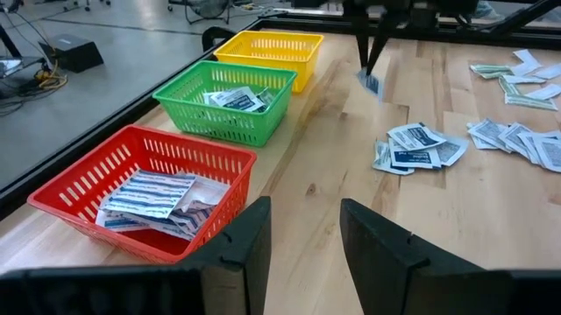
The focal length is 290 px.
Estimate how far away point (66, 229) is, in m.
0.266
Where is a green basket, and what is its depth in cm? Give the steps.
Location: (232, 125)
Edge pixels: (156, 91), (286, 110)
Size in the image = √((286 - 156)² + (110 - 91)²) = 131 px
Actual size ≈ 16.2 cm
Depth = focal length · actual size / size in the image = 290 · 16.2 / 131 = 35.9 cm
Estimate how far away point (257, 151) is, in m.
0.341
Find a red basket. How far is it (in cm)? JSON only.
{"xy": [146, 149], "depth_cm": 29.8}
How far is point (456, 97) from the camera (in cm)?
41.1
